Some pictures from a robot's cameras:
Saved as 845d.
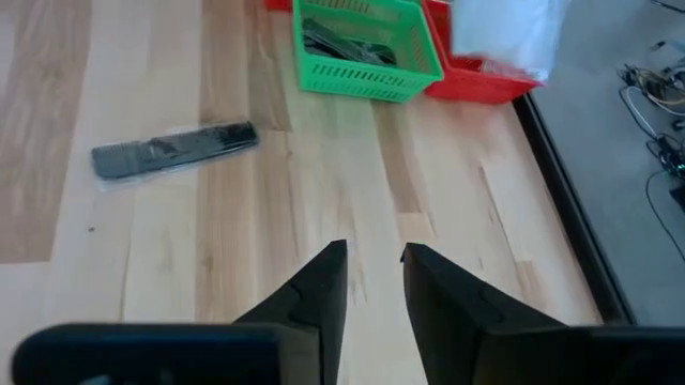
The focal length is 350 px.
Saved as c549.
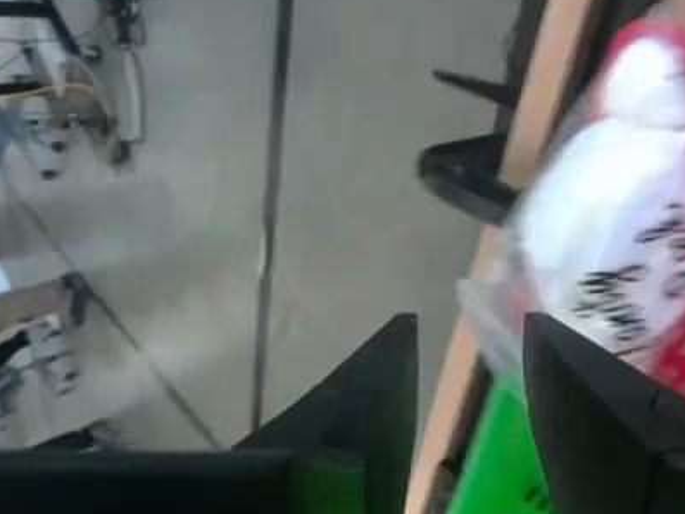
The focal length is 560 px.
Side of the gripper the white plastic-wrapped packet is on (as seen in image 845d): right
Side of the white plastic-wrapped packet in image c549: right.
